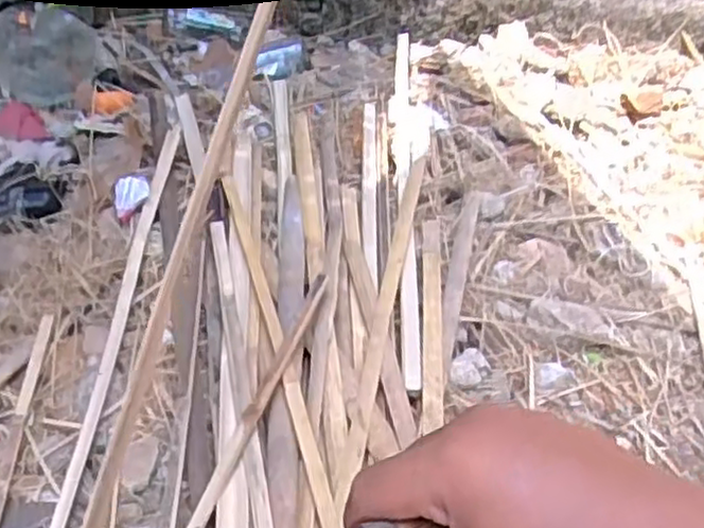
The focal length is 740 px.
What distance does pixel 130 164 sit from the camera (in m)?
1.156

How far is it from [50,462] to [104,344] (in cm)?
17.1

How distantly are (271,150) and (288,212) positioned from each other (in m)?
0.184

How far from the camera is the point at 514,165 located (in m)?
1.211

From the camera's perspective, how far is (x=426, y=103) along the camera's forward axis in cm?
133.1

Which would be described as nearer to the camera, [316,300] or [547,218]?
[316,300]

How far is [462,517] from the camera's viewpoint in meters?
0.267

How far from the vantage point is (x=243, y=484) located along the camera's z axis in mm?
775

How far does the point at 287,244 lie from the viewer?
1.037 metres

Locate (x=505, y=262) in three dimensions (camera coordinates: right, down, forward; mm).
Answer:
(220, -2, 1070)

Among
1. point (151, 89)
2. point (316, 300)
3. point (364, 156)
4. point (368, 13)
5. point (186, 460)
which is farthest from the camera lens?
point (368, 13)

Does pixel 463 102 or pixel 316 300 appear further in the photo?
pixel 463 102

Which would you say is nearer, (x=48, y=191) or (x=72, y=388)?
(x=72, y=388)

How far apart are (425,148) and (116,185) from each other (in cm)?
49.5

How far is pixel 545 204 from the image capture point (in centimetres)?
115.2

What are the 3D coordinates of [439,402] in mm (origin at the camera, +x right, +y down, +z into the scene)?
(100, 158, 850)

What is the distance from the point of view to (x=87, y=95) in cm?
129.8

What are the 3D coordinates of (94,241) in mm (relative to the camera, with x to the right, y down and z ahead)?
(-365, -32, 1055)

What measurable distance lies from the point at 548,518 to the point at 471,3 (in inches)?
54.39

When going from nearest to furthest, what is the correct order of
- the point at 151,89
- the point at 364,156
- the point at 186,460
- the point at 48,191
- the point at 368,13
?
the point at 186,460
the point at 48,191
the point at 364,156
the point at 151,89
the point at 368,13

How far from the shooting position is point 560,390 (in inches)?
35.65

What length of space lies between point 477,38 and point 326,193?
0.600m

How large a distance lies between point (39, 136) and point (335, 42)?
1.946ft
